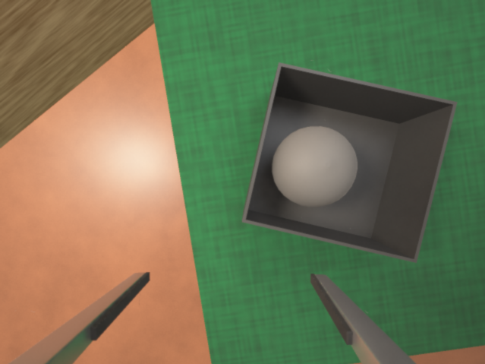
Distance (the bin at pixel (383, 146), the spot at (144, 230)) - 25.9 centimetres
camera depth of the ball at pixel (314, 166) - 13.8 centimetres
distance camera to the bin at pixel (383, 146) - 20.2 centimetres
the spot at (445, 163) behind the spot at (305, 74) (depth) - 5.1 centimetres
